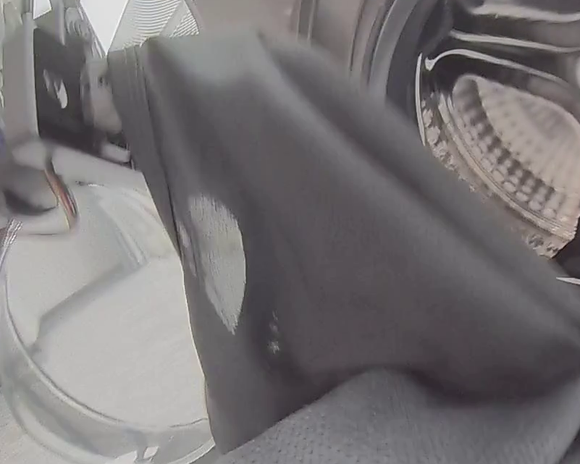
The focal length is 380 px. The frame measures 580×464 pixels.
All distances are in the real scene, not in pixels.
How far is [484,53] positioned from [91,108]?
1.667 feet

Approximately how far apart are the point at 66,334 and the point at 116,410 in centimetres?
10.7

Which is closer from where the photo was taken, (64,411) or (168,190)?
(168,190)

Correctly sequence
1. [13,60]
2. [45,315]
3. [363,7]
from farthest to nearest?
[45,315] > [363,7] > [13,60]

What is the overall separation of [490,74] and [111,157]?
51.1 centimetres

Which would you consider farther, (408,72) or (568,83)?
(568,83)

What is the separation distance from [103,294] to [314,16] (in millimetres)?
322

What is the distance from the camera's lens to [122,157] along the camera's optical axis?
14.7 centimetres

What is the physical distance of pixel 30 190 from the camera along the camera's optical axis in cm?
15.0

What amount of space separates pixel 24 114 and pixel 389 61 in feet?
0.766

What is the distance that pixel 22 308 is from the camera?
1.090 feet

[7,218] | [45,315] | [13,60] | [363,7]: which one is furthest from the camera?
[45,315]

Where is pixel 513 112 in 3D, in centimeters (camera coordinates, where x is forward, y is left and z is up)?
(46.6, -30.9, 17.1)

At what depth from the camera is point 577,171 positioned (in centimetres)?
42.8

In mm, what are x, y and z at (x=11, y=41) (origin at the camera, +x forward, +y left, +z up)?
(113, 103, 72)

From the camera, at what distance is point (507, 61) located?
436 millimetres

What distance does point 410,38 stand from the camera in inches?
9.99

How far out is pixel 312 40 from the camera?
0.296 metres

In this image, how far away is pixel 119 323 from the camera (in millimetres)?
365

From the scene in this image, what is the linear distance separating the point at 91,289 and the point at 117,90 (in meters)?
0.282

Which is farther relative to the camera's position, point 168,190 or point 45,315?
point 45,315

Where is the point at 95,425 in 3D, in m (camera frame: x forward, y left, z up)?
(0.362, 0.220, -0.215)

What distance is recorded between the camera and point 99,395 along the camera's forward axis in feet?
1.244
